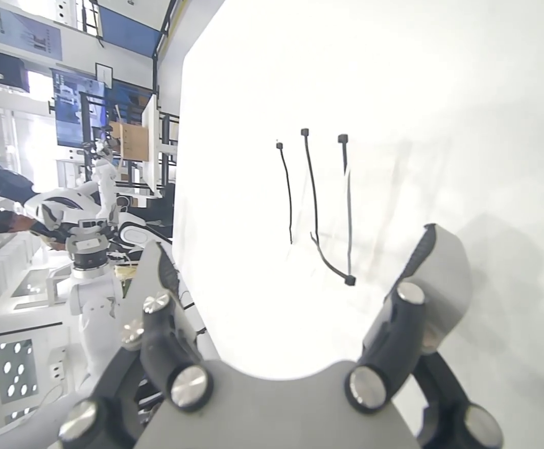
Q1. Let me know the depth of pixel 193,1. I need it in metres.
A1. The camera is 2.677 m from pixel 193,1.

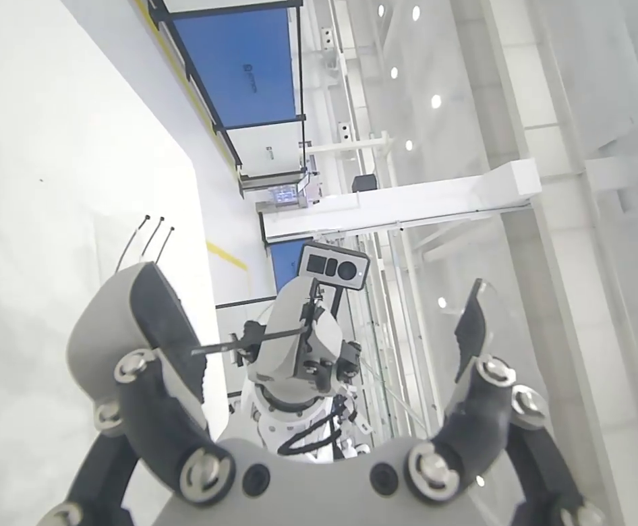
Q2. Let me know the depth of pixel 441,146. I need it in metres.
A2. The camera is 4.329 m from pixel 441,146.

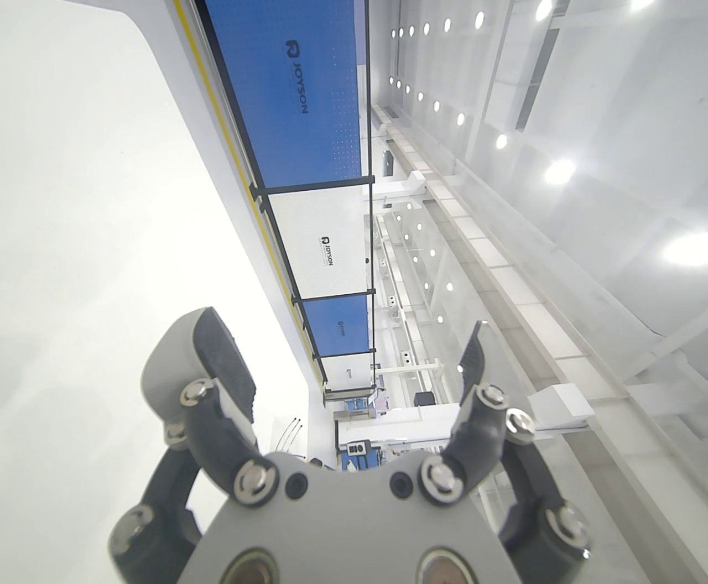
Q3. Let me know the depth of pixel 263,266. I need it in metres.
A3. The camera is 2.056 m from pixel 263,266.

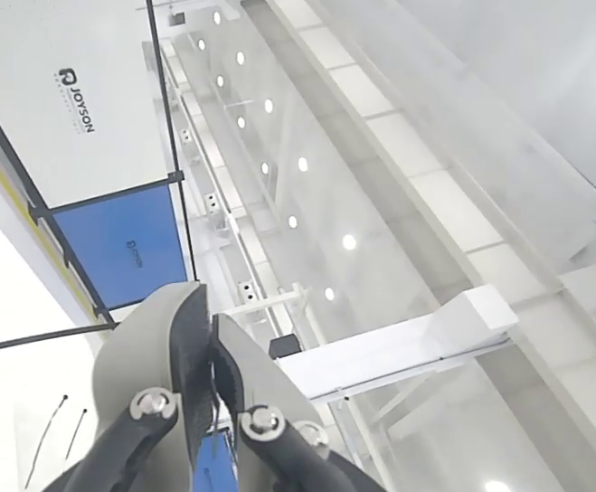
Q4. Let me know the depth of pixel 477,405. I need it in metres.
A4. The camera is 3.973 m from pixel 477,405.

